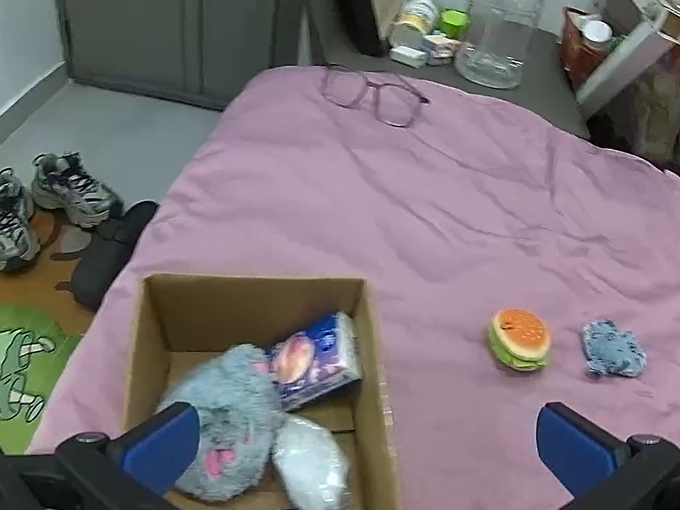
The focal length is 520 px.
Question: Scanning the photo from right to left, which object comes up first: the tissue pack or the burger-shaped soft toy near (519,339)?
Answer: the burger-shaped soft toy

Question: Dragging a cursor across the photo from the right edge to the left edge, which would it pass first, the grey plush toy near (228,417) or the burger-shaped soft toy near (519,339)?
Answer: the burger-shaped soft toy

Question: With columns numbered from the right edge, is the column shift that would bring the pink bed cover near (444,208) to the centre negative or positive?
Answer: positive

